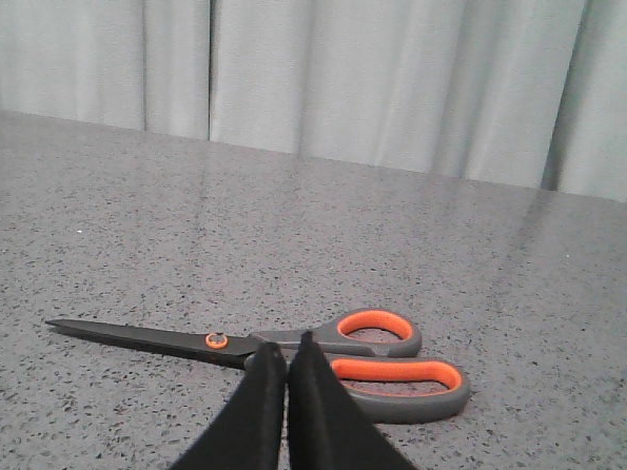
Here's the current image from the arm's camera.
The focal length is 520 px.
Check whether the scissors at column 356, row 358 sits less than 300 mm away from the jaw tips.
Yes.
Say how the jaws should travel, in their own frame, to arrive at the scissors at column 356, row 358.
Right 34 mm, then down 74 mm, then forward 117 mm.
